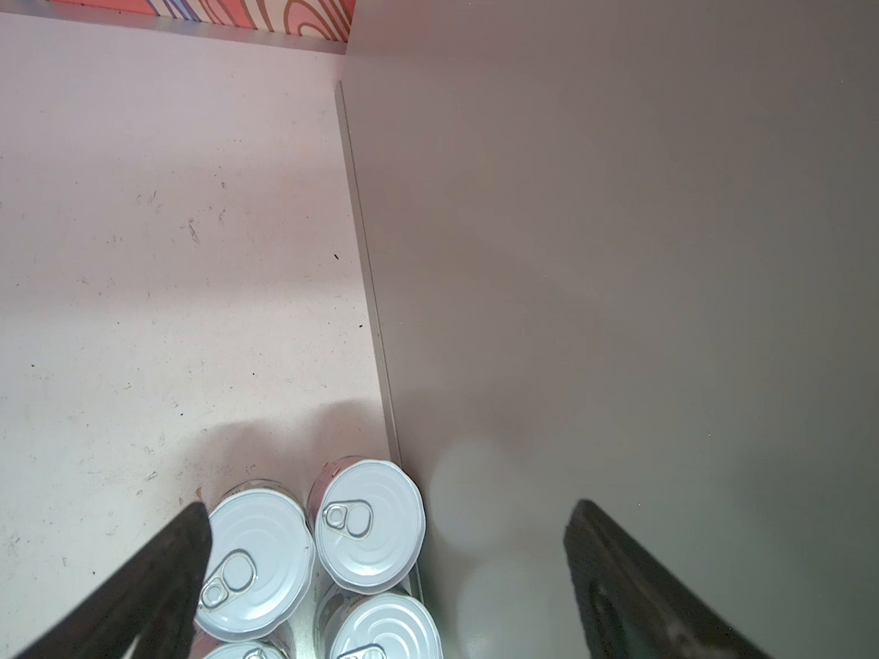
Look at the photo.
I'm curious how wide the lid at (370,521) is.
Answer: 0.073 meters.
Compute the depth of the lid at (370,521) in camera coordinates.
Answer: 0.255 meters.
